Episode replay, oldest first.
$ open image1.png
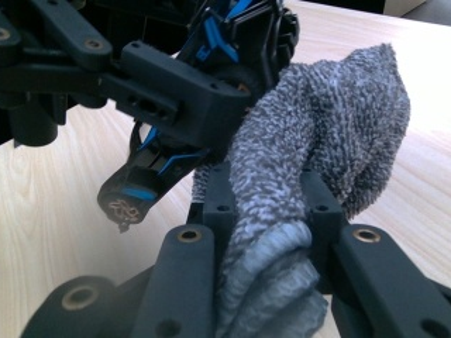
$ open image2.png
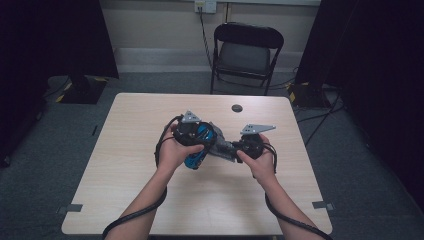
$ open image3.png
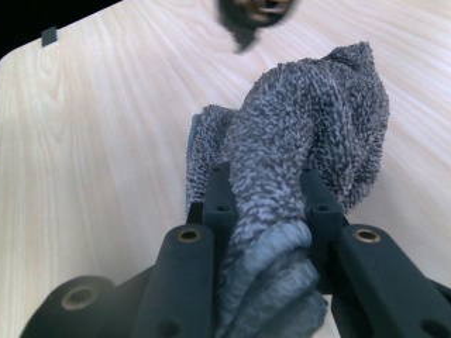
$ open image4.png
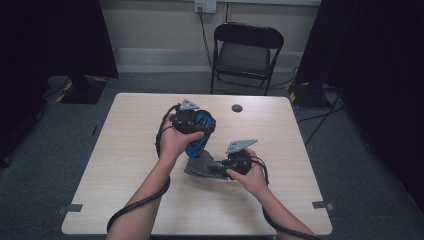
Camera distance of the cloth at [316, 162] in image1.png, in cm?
9.9 centimeters
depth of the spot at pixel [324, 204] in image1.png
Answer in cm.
7.7 centimeters
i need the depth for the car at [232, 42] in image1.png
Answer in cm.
9.5 centimeters
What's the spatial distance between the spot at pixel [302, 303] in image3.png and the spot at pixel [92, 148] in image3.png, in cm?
22.9 centimeters
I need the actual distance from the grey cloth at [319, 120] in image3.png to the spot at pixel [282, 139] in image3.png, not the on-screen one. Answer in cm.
1.8 centimeters
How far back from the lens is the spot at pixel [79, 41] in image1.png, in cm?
8.7 centimeters
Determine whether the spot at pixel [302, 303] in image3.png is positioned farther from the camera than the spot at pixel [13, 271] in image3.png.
Nope
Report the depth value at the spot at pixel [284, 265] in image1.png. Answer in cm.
7.0 centimeters
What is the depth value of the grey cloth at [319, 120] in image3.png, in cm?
9.5 centimeters
